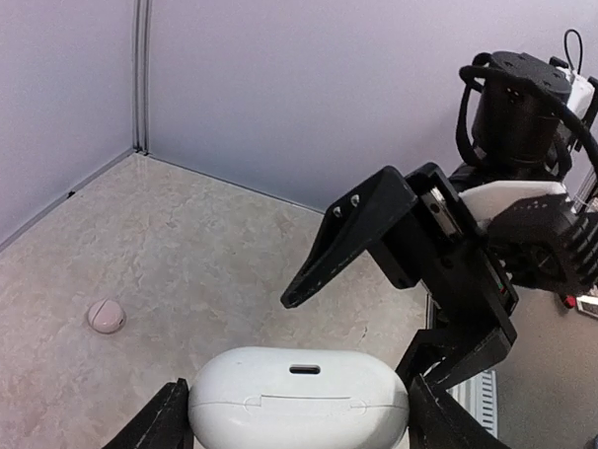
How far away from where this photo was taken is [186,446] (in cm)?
8.3

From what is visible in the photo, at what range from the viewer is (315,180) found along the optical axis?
753 millimetres

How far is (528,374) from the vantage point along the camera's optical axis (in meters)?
0.460

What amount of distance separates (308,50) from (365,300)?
462mm

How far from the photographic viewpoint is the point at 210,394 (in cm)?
8.4

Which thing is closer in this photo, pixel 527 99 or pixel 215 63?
pixel 527 99

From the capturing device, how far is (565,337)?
1.756 ft

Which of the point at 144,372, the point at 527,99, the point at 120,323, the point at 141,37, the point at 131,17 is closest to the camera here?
the point at 527,99

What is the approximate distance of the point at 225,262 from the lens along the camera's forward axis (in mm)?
550

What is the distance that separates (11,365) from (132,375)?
0.178 m

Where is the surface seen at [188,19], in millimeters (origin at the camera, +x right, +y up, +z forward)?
(-232, 436, 626)

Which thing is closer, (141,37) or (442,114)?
(442,114)

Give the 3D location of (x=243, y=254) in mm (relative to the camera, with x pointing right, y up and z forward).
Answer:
(-92, -49, 573)

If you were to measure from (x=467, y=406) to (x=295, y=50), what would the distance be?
66.8 centimetres

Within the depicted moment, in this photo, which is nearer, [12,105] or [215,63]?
[12,105]

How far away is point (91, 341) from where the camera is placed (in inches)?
15.16

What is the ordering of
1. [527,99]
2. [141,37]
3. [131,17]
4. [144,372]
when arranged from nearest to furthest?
[527,99] < [144,372] < [131,17] < [141,37]

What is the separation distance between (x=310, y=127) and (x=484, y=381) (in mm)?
564

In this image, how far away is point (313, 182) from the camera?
29.86 inches

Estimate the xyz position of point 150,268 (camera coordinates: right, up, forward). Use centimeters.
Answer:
(-23.1, -6.9, 50.7)

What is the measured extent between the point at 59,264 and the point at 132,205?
19.1cm

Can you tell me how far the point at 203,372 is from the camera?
0.302 ft

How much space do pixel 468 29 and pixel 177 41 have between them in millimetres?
590
